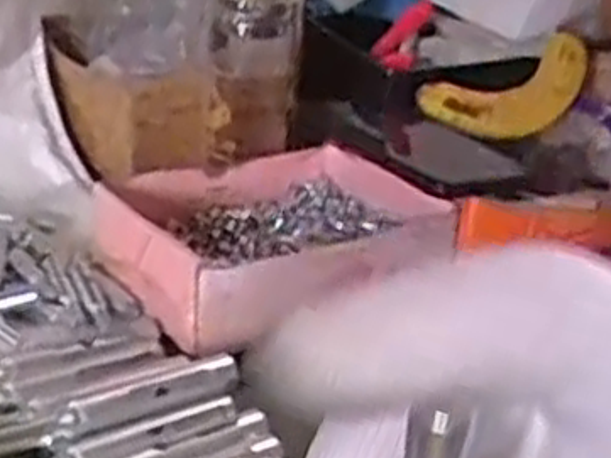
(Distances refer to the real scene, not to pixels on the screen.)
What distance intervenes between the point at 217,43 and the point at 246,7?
0.042 meters

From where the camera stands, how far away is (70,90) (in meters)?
0.813

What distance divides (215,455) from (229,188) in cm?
24.7

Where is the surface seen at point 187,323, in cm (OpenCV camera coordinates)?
(-6.2, 4.9, 57.8)

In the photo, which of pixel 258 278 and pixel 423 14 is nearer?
pixel 258 278

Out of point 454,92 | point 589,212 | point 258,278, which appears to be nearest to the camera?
point 258,278

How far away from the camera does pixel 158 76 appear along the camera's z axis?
0.755 metres

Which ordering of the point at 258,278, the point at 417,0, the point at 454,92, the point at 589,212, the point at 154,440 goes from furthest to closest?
the point at 417,0 → the point at 454,92 → the point at 589,212 → the point at 258,278 → the point at 154,440

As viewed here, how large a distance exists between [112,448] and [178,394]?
4.2cm

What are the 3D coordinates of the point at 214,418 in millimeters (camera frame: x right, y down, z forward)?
(-44, 90, 530)

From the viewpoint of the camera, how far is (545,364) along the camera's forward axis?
16.2 centimetres

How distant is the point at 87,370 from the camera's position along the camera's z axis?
547 mm

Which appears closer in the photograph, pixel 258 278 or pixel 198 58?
pixel 258 278

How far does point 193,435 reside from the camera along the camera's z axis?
513 millimetres

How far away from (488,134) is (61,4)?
367 mm

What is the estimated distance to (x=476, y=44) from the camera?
2.764 ft

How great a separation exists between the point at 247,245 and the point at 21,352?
176 millimetres

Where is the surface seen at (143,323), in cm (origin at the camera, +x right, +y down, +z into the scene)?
(-8.9, 5.2, 60.9)

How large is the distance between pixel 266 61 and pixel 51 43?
197 millimetres

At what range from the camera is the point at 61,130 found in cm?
80.9

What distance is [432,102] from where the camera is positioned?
793mm

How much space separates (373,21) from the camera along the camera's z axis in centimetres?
91.8

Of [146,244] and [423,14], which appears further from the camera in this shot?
[423,14]
